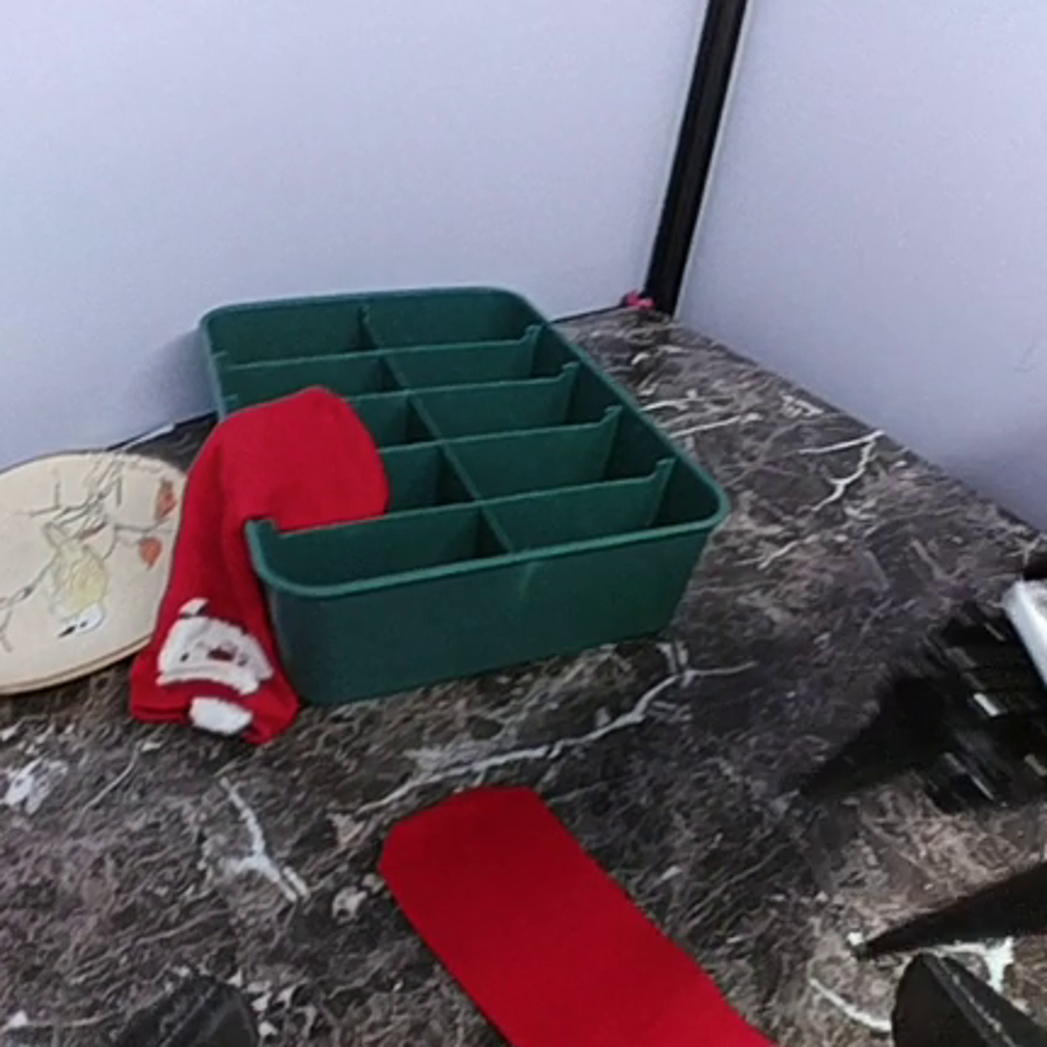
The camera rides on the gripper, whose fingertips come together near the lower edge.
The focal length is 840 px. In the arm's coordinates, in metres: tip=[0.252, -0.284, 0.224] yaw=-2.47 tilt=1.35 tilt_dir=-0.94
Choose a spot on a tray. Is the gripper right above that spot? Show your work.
Tray: pixel (530, 518)
Going straight down, the gripper lands: below the image
Offset right in the image ≈ 0.007 m
Offset up in the image ≈ 0.321 m
Image right, in the arm's axes = (cos(yaw), sin(yaw)) = (cos(-2.47), sin(-2.47)) = (-0.783, -0.622)
Image up, in the arm's axes = (-sin(yaw), cos(yaw)) = (0.622, -0.783)
Move = offset right × image right + offset up × image up = 0.007 × (-0.783, -0.622) + 0.321 × (0.622, -0.783) = (0.194, -0.256) m
Target = tip + move = (0.252, -0.284) + (0.194, -0.256) = (0.446, -0.540) m
Length of the move = √(0.194² + (-0.256)²) = 0.321 m
Lined up (within 0.02 m)? 0.321 ≥ 0.02, so no
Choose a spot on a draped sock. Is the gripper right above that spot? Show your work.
Draped sock: pixel (219, 535)
Going straight down, the gripper lands: below the image
Offset right in the image ≈ -0.140 m
Offset up in the image ≈ 0.268 m
Image right, in the arm's axes = (cos(yaw), sin(yaw)) = (cos(-2.47), sin(-2.47)) = (-0.783, -0.622)
Image up, in the arm's axes = (-sin(yaw), cos(yaw)) = (0.622, -0.783)
Move = offset right × image right + offset up × image up = -0.140 × (-0.783, -0.622) + 0.268 × (0.622, -0.783) = (0.276, -0.123) m
Target = tip + move = (0.252, -0.284) + (0.276, -0.123) = (0.528, -0.407) m
Length of the move = √(0.276² + (-0.123)²) = 0.302 m
Lined up (within 0.02 m)? 0.302 ≥ 0.02, so no
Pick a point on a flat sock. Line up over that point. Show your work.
Flat sock: pixel (574, 963)
Going straight down, the gripper lands: below the image
Offset right in the image ≈ 0.037 m
Offset up in the image ≈ 0.111 m
Image right, in the arm's axes = (cos(yaw), sin(yaw)) = (cos(-2.47), sin(-2.47)) = (-0.783, -0.622)
Image up, in the arm's axes = (-sin(yaw), cos(yaw)) = (0.622, -0.783)
Move = offset right × image right + offset up × image up = 0.037 × (-0.783, -0.622) + 0.111 × (0.622, -0.783) = (0.040, -0.110) m
Target = tip + move = (0.252, -0.284) + (0.040, -0.110) = (0.292, -0.394) m
Length of the move = √(0.040² + (-0.110)²) = 0.117 m
Lined up before moving (within 0.02 m)? 0.117 ≥ 0.02, so no
